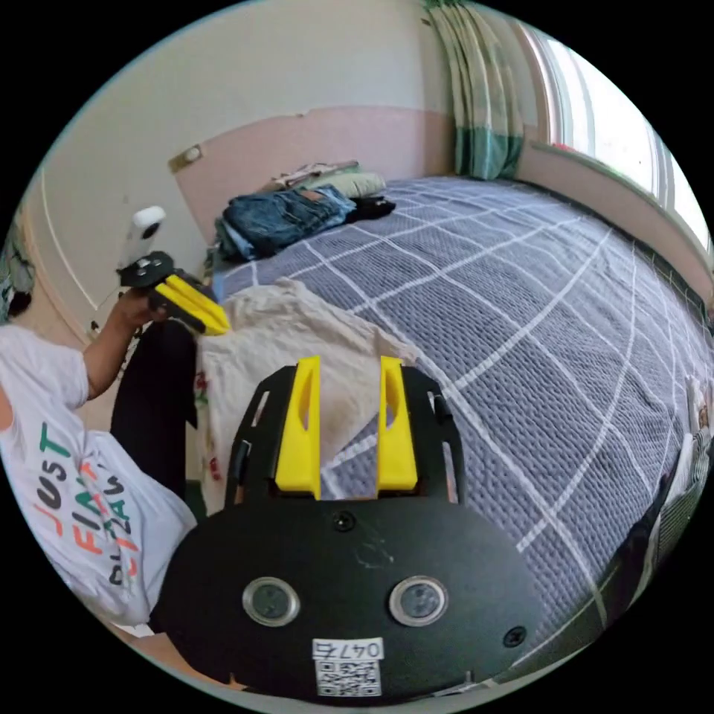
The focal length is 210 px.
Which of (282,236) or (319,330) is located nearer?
(319,330)

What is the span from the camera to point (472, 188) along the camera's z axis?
81.2cm

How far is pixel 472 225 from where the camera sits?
471 millimetres

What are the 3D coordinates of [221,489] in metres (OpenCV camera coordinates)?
(-0.172, 0.158, 0.197)

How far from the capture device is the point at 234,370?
0.865ft

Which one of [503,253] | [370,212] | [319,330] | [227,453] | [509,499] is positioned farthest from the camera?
[370,212]

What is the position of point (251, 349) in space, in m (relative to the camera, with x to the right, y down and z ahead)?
(-0.161, -0.019, 0.284)

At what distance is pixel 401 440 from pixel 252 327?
12.73 inches

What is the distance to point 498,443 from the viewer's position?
0.18 meters

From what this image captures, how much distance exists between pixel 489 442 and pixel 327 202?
28.95 inches

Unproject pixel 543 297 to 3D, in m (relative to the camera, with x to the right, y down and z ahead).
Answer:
(0.338, -0.119, 0.285)

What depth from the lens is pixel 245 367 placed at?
26.6 cm

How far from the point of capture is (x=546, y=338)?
0.24 m

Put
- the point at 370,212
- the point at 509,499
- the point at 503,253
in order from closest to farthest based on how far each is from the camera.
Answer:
the point at 509,499
the point at 503,253
the point at 370,212

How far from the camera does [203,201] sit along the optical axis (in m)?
0.71

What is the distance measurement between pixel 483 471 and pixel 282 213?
78.6 cm

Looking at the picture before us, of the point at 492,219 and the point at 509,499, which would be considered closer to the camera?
the point at 509,499

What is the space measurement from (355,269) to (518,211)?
775 millimetres

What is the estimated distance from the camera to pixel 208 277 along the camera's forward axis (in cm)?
57.0

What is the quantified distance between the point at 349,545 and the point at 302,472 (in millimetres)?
29

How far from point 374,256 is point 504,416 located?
39.0 centimetres

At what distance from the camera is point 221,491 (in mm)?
196

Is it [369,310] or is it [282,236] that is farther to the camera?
[282,236]
